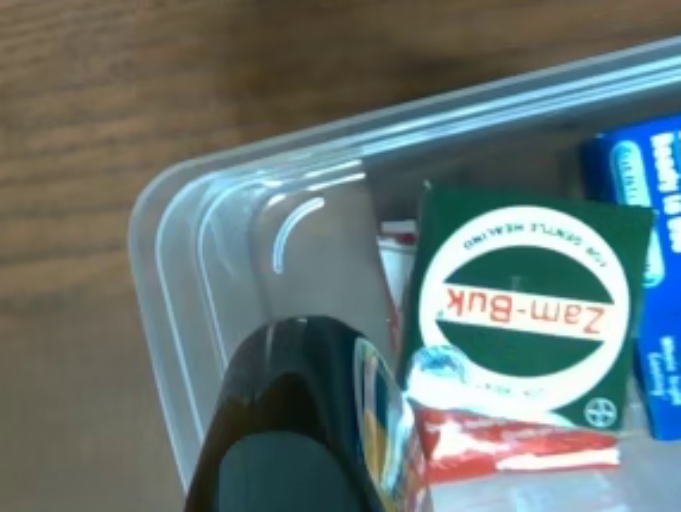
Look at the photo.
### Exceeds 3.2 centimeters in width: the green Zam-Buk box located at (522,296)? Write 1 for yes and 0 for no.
1

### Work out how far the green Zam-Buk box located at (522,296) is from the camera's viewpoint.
About 207 millimeters.

